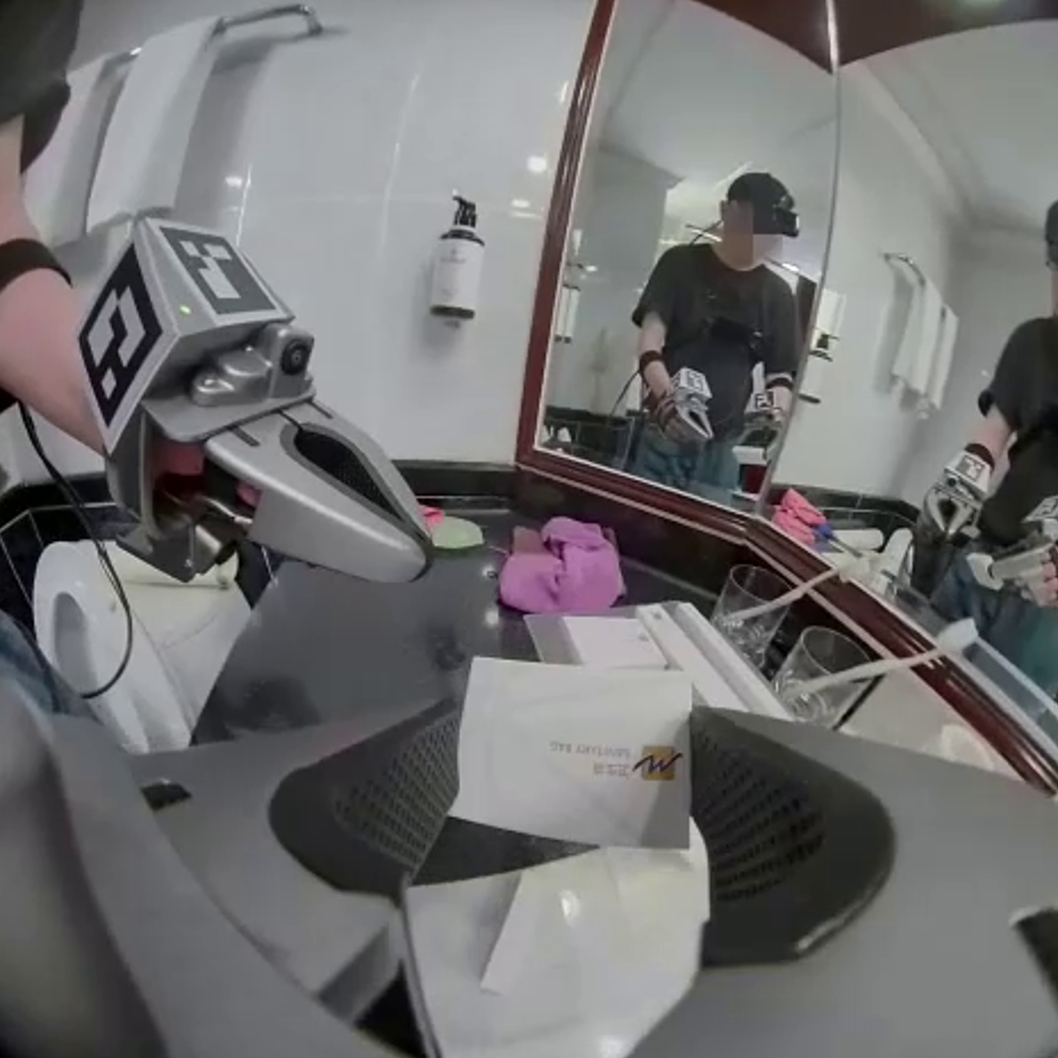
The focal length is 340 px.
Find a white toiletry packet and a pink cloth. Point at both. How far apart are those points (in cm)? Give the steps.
White toiletry packet: pixel (574, 754), depth: about 8.9 cm
Pink cloth: pixel (563, 572), depth: about 40.8 cm
Difference in the image plane: about 2.2 cm
Depth difference = 40.8 - 8.9 = 31.9 cm
Total distance = sqrt(difference in the image plane^2 + depth difference^2) = sqrt(2.2^2 + 31.9^2) = 32.0 cm
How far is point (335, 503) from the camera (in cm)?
12.1
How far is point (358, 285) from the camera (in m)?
0.381
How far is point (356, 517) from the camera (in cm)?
12.6
